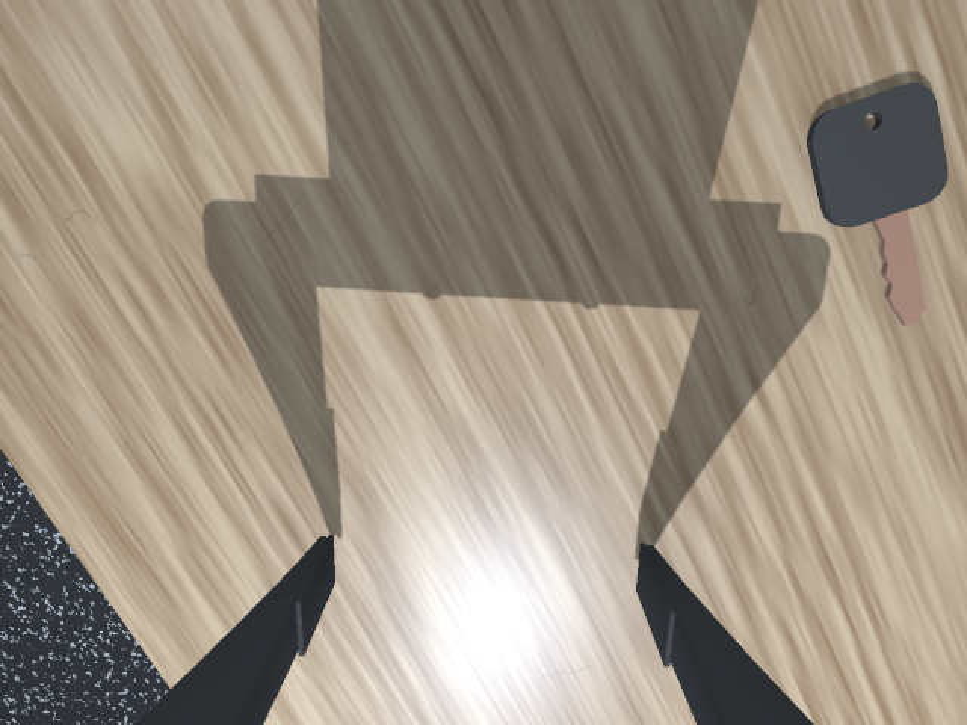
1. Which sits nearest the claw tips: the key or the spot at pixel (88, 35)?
I'd say the key.
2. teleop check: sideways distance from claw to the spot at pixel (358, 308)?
Close to 0.034m to the left.
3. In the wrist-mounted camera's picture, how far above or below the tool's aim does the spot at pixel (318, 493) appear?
Just 0.015m up.
